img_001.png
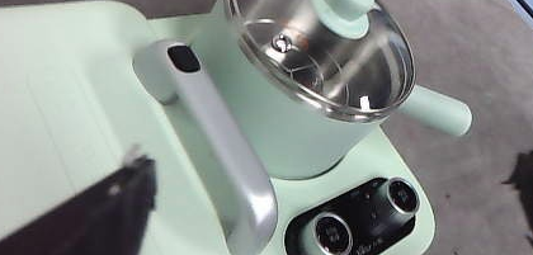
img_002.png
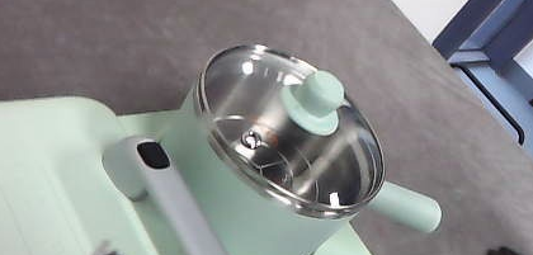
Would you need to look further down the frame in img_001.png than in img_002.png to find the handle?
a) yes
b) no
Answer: b
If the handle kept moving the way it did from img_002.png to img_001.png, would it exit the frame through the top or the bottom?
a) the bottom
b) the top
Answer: b
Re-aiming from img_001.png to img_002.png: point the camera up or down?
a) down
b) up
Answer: b
